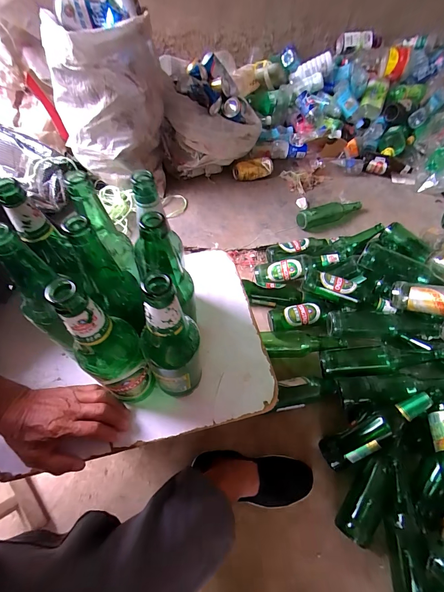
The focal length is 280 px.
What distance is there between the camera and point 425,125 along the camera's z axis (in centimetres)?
116.2

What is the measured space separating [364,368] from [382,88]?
47.24 inches

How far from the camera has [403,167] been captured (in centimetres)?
113.9

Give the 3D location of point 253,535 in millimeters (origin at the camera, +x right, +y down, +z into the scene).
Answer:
(63, 475, 565)

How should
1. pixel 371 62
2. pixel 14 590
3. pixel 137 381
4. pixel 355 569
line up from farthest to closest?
pixel 371 62, pixel 355 569, pixel 137 381, pixel 14 590

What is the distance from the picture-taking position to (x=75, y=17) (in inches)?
26.39

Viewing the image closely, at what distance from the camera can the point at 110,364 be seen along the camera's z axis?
1.006ft

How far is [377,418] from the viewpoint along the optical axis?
1.953 feet

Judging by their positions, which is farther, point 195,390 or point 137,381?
point 195,390

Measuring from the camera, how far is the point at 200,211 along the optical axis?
1022 millimetres

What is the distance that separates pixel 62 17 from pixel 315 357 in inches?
40.99

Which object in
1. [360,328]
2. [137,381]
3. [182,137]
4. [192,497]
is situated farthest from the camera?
[182,137]

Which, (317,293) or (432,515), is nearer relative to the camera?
(432,515)

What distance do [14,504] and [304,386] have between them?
25.19 inches

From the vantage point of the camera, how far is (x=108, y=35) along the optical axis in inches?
26.81

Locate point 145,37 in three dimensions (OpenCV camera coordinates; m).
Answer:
(-0.195, -0.658, 0.725)

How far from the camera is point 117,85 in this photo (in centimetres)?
74.6

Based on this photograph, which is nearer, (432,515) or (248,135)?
(432,515)

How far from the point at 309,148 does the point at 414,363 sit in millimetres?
902

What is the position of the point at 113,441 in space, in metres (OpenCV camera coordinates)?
(-0.150, 0.201, 0.392)

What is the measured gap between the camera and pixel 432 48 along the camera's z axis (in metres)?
1.196

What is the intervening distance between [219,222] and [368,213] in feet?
1.825

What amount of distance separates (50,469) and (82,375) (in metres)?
0.130
